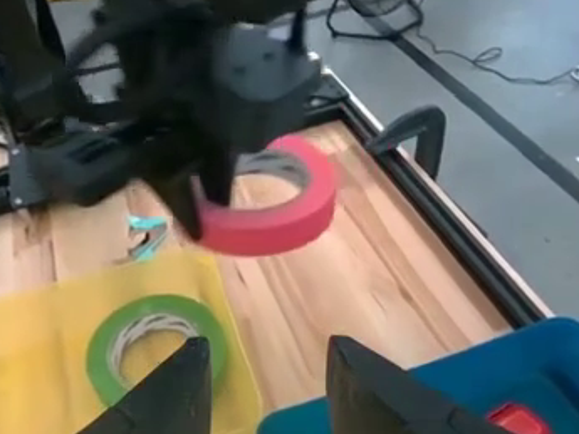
[INFO] fingers closest to the yellow tray at (9, 396) or the red tape roll at (250, 232): red tape roll
